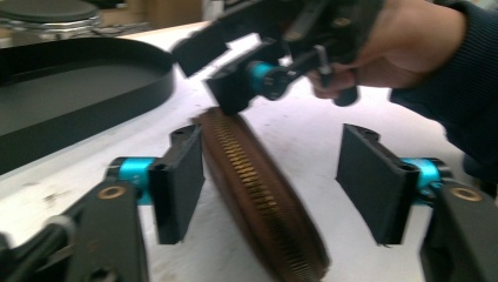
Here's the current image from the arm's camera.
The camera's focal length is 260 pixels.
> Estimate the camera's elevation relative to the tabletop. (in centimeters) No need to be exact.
15
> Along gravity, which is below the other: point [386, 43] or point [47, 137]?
point [47, 137]
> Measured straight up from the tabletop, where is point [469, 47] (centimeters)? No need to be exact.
12
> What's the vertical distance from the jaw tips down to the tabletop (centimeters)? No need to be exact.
8
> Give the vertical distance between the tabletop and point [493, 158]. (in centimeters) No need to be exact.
5
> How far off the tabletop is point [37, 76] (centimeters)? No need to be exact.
0
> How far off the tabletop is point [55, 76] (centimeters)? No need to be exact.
0
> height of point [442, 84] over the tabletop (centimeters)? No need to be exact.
9
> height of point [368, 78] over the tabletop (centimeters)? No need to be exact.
8
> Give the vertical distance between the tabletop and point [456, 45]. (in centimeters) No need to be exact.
12
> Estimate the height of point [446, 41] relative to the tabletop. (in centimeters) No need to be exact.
12
